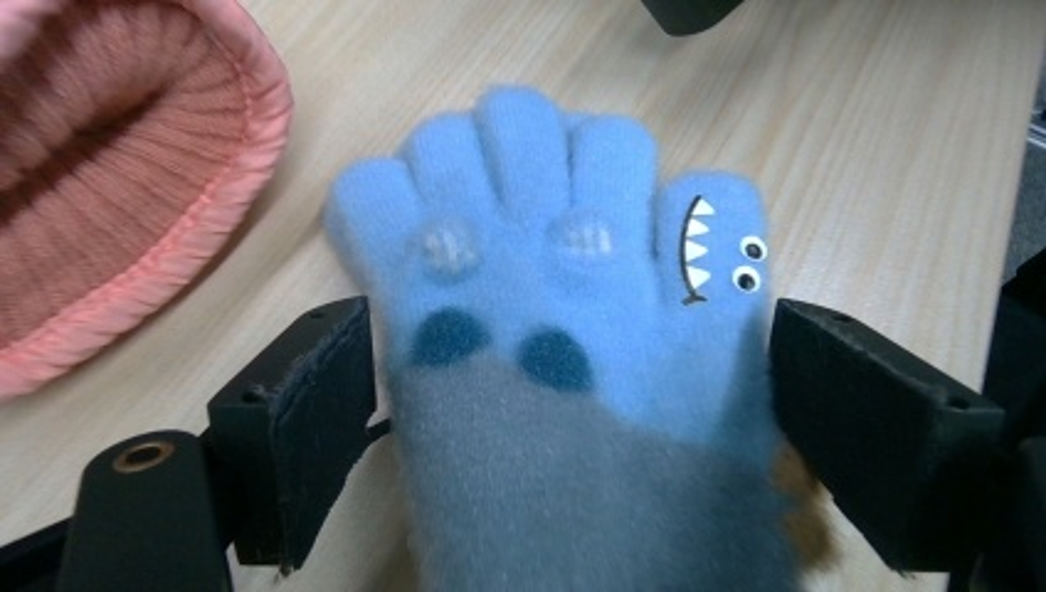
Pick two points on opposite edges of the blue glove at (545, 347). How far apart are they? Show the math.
Actual span ≈ 6.2 cm
Edge pixels: (386, 362), (766, 328)
Span in pixels = √((766 - 386)² + (362 - 328)²) = 382 px
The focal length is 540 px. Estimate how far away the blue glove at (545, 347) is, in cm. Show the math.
Depth = focal length · actual span / span in pixels = 540 · 6.2 / 382 = 8.8 cm
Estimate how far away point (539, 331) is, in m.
0.084
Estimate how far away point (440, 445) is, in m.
0.076
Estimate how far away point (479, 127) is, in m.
0.108
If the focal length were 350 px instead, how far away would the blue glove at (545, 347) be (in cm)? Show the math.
Depth = focal length · actual span / span in pixels = 350 · 6.2 / 382 = 5.7 cm
